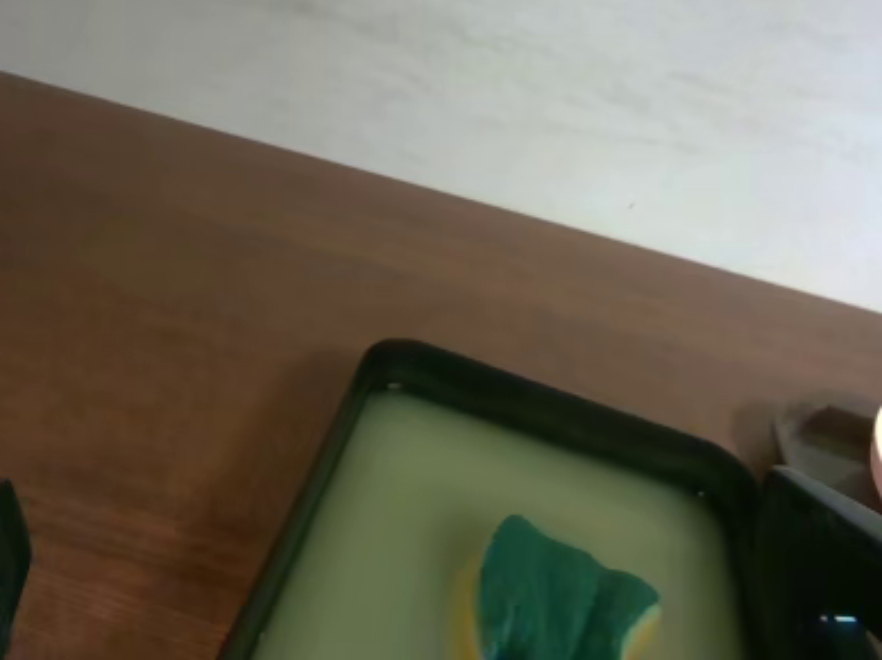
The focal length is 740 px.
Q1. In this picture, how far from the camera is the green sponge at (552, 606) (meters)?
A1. 0.257

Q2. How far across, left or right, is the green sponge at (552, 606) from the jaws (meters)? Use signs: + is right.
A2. 0.056

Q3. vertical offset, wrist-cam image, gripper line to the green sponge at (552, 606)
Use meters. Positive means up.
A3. -0.152

